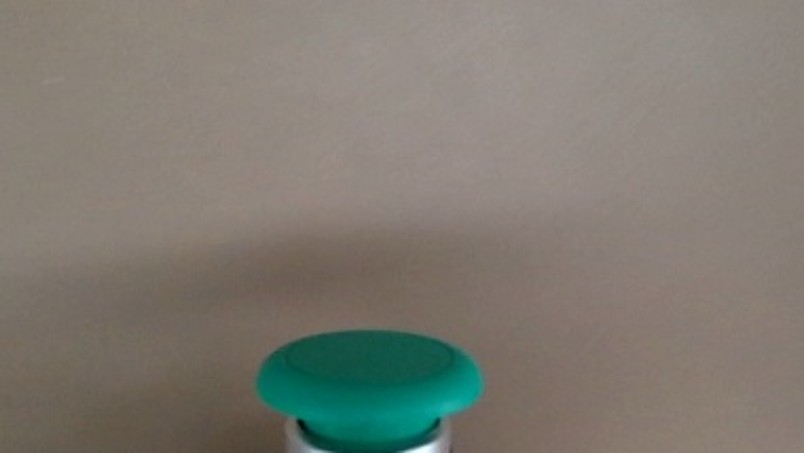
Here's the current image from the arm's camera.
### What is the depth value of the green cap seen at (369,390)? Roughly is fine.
About 6 inches from the camera.

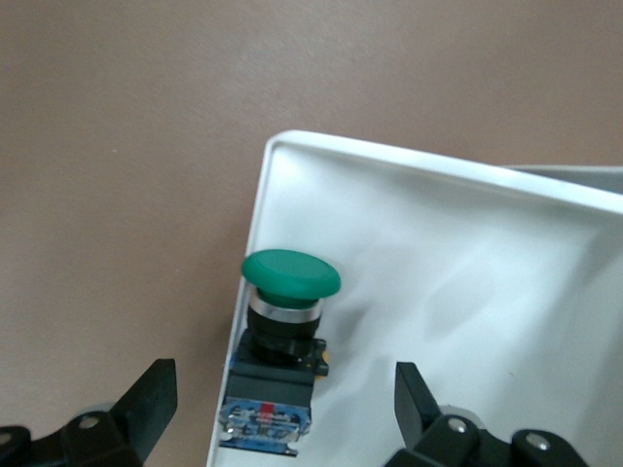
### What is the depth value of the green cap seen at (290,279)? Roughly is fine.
About 6 inches from the camera.

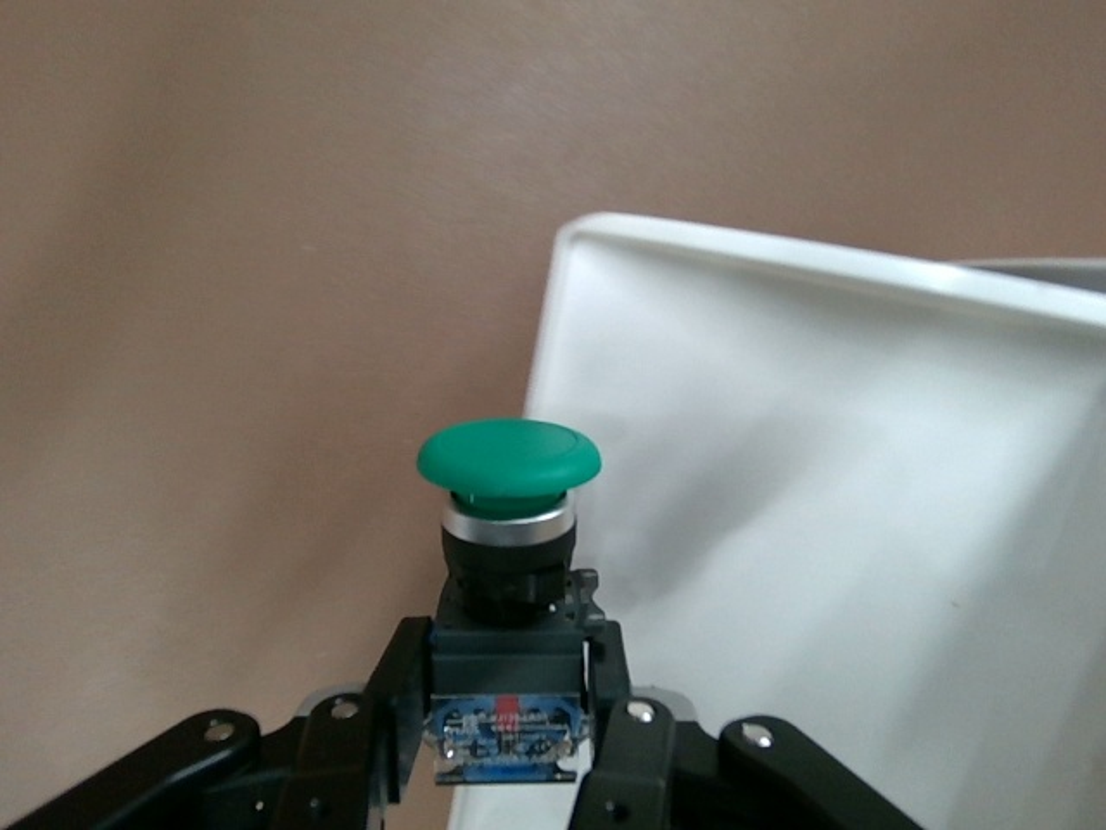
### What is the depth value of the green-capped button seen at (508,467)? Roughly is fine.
About 5 inches from the camera.

